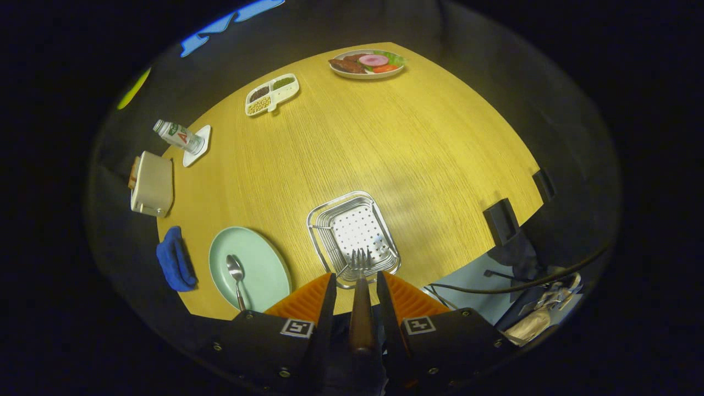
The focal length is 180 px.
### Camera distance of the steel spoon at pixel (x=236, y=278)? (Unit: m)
0.271 m.

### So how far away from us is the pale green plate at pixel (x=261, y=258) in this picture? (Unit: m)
0.279 m.

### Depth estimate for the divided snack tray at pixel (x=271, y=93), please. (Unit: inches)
14.0 in.

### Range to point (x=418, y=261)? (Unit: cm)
25.2 cm.

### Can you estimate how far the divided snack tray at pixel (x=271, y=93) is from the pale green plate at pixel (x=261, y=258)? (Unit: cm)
46.6 cm.

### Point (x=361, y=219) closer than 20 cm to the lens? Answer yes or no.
No.

